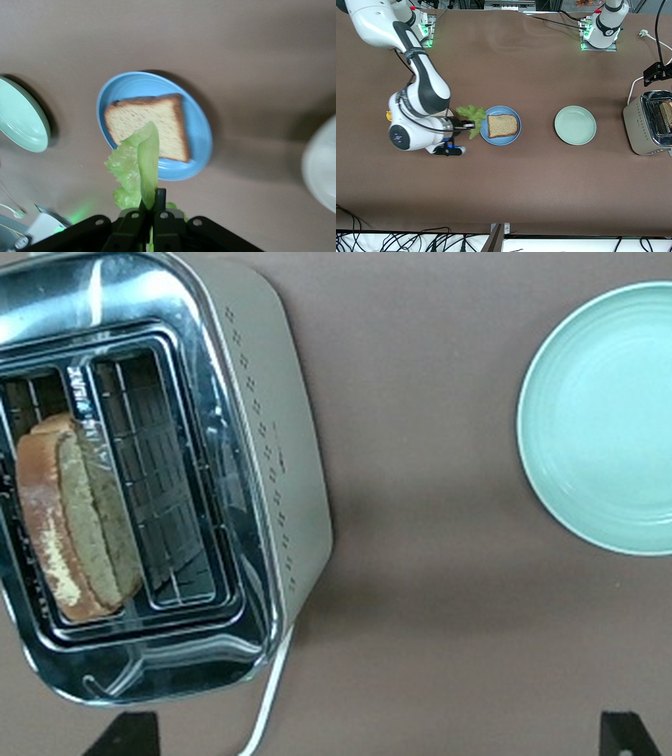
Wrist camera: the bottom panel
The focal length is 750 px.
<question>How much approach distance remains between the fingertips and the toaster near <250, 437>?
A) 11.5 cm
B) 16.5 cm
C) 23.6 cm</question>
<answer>C</answer>
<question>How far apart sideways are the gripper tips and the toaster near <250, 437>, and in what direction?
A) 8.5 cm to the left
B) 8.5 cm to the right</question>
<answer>A</answer>
